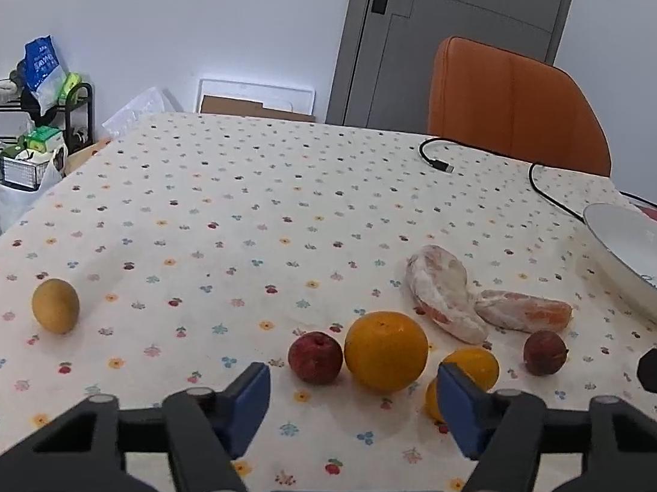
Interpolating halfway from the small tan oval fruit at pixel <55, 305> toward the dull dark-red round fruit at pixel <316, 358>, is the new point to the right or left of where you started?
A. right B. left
A

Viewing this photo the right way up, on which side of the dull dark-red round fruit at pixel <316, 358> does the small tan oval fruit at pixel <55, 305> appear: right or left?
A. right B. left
B

